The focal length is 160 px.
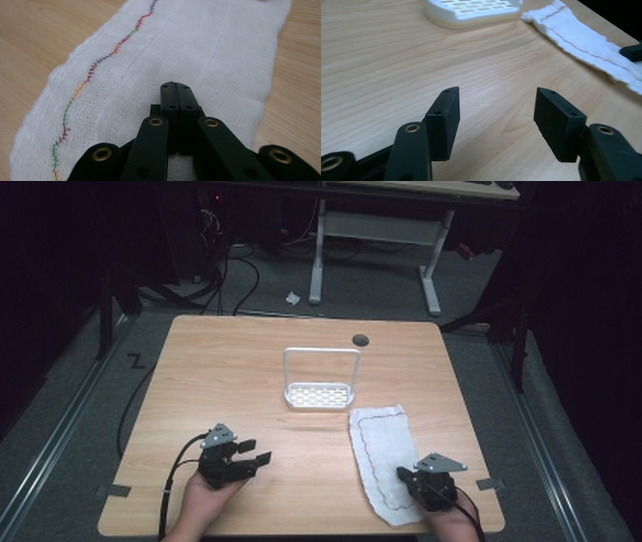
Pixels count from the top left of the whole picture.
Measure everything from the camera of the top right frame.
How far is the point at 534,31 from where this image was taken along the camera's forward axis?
0.895 feet

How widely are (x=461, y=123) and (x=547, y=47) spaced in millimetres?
194

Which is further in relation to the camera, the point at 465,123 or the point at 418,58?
the point at 418,58

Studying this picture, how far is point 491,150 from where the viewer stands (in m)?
0.133

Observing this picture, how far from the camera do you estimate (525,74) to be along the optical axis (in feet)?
0.660

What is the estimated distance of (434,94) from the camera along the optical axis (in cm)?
14.8

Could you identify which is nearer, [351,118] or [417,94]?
[351,118]

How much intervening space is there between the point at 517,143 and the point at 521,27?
200 mm

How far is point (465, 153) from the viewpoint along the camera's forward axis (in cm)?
12.6

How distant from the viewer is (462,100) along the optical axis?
0.501 ft

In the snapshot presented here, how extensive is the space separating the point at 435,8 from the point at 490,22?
87mm

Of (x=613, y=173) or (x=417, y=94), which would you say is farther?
(x=417, y=94)

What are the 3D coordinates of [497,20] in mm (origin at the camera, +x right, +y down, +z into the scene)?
(26, -109, 252)

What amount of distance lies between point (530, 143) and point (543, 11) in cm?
28.0

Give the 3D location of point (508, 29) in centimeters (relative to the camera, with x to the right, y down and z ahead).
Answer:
(4.3, -9.5, 25.4)

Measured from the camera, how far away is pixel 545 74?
0.213 metres

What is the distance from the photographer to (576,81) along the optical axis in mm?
224
